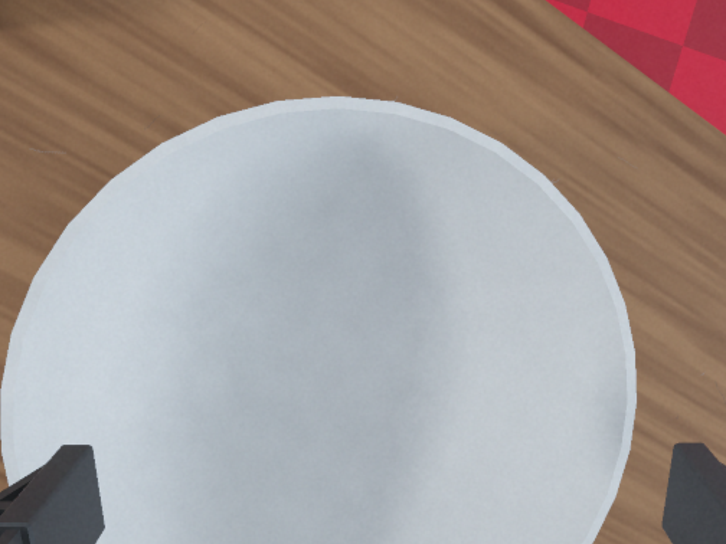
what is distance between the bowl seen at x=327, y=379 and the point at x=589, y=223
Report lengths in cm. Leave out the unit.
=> 11.8
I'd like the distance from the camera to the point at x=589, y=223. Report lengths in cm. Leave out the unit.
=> 26.0
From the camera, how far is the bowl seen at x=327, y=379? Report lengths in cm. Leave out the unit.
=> 24.9
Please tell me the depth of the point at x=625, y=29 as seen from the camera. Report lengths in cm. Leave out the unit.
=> 25.2
